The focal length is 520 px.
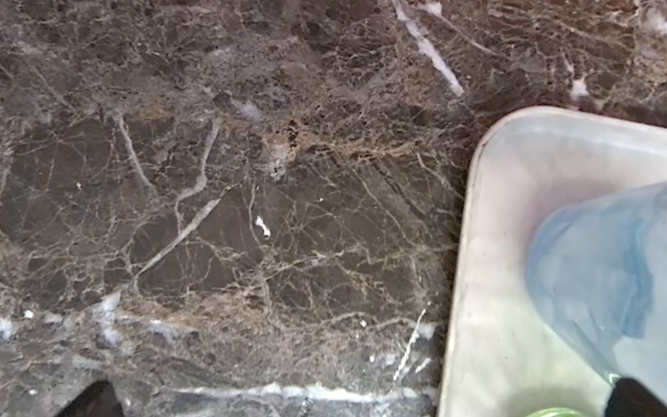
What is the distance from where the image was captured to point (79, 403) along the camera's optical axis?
9.5 centimetres

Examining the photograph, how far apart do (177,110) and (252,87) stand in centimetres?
3.5

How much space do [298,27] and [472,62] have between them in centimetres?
8.4

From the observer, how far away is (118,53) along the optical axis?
23.8cm

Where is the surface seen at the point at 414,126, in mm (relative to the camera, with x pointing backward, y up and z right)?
(-240, 37, 38)

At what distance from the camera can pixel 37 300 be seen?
24.0cm

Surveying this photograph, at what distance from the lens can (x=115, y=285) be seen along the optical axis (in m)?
0.24

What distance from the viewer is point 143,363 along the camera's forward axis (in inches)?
9.47

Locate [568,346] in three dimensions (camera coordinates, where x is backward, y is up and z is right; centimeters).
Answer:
(-21.6, -4.9, 9.4)

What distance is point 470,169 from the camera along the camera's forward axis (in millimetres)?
231

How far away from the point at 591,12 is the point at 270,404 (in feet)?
0.74

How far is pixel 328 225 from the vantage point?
9.46 inches

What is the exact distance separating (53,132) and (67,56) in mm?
33

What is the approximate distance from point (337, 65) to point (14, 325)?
0.569 ft

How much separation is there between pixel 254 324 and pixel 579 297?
0.13m

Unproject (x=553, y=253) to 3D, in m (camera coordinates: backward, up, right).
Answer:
(-0.202, -0.015, 0.084)

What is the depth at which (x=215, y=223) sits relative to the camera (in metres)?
0.24

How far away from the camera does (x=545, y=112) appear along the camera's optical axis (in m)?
0.23
